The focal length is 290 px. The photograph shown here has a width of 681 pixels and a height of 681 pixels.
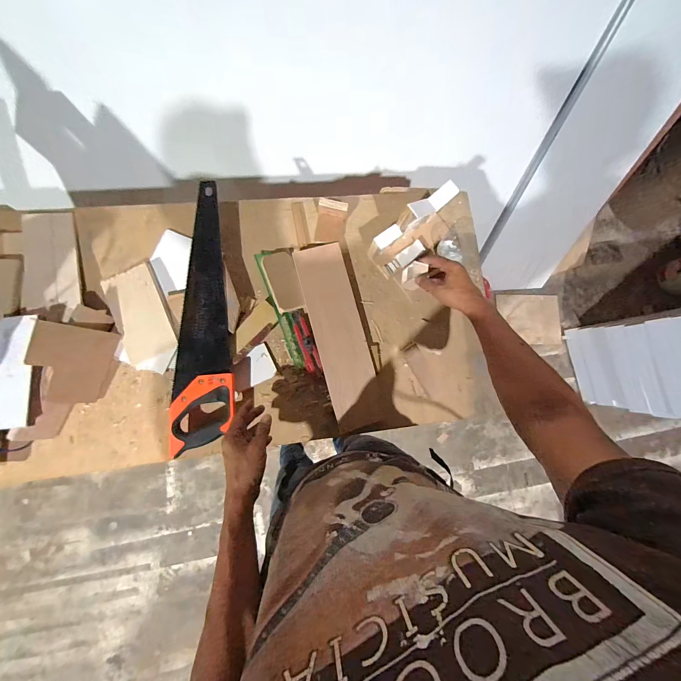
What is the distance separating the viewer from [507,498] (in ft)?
4.515

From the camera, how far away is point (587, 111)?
1142 mm

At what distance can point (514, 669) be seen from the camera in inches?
5.77

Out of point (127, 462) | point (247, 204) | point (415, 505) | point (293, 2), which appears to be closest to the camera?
point (415, 505)

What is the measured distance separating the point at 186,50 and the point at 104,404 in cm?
87.2

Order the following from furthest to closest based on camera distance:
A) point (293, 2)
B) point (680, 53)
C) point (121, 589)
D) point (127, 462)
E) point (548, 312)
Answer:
point (548, 312)
point (121, 589)
point (680, 53)
point (293, 2)
point (127, 462)

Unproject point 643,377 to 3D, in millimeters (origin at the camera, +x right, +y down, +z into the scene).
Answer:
(1196, 148, 1160)

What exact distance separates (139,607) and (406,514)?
1574 mm

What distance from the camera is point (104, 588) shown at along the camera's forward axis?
1.200 metres

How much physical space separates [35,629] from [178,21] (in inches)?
85.44

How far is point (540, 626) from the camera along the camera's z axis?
160 mm

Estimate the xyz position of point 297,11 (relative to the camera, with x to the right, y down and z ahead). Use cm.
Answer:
(-11.9, -91.8, 81.8)

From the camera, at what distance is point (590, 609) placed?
163mm

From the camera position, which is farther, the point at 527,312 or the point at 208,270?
the point at 527,312

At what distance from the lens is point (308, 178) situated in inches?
37.71

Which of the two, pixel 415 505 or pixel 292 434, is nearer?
pixel 415 505

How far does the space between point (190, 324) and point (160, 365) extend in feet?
0.334

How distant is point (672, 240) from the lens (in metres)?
1.729

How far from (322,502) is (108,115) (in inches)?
41.09

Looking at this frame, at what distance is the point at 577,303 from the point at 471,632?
185.8cm

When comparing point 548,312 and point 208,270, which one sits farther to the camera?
point 548,312

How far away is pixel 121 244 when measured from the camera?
23.80 inches

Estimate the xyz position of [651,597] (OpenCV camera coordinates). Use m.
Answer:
(0.165, 0.136, 0.155)
